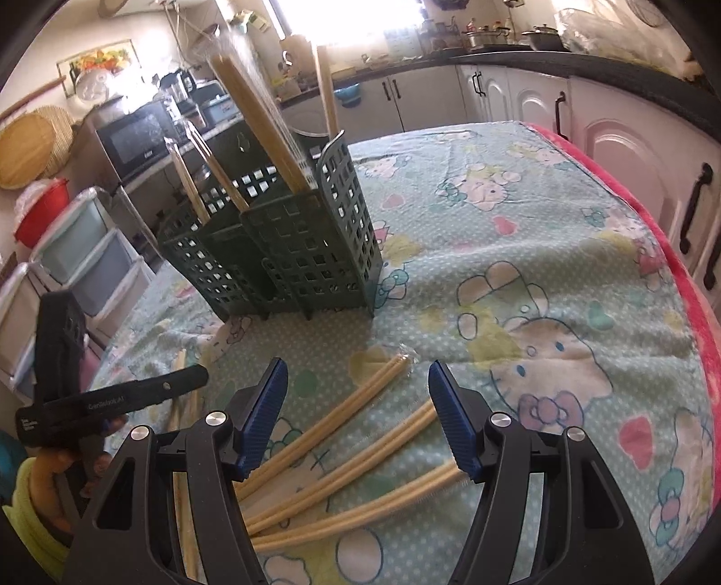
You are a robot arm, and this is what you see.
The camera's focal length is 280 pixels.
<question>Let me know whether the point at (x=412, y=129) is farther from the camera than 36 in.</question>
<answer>Yes.</answer>
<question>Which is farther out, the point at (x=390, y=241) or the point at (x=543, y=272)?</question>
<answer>The point at (x=390, y=241).</answer>
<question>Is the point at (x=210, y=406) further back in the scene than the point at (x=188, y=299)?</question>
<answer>No.</answer>
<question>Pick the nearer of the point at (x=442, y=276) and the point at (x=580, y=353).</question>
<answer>The point at (x=580, y=353).</answer>
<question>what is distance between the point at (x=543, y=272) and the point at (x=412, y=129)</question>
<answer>64.4 in.</answer>
